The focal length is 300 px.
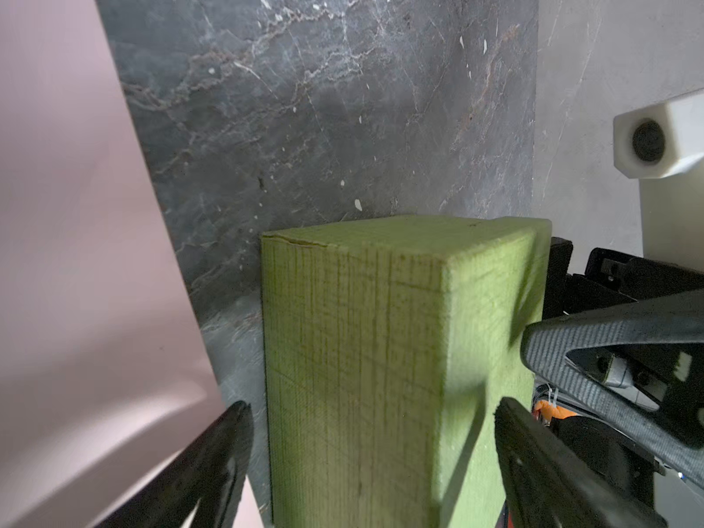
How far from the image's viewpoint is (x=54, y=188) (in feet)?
0.240

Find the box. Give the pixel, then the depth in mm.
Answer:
(365, 365), 85 mm

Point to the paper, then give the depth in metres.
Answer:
[45, 274], 0.075 metres

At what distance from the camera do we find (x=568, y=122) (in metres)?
0.397

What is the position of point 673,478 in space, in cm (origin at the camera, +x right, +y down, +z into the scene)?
(27.4, 17.0, 23.7)

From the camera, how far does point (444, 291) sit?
0.065 metres

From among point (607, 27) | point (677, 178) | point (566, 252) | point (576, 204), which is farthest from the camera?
point (576, 204)

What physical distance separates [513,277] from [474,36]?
0.208 metres

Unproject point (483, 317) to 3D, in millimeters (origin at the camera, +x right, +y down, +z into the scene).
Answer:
(38, 14, 82)

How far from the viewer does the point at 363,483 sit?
0.094 m

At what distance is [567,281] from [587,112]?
338 mm

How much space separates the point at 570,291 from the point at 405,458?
0.568ft

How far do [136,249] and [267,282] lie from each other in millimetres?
40

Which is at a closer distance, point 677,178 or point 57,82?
point 57,82

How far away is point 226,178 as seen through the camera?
100 millimetres

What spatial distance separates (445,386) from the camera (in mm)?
70

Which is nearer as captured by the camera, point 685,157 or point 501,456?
point 501,456

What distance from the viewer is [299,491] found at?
121 millimetres

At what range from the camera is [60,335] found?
7.9 centimetres
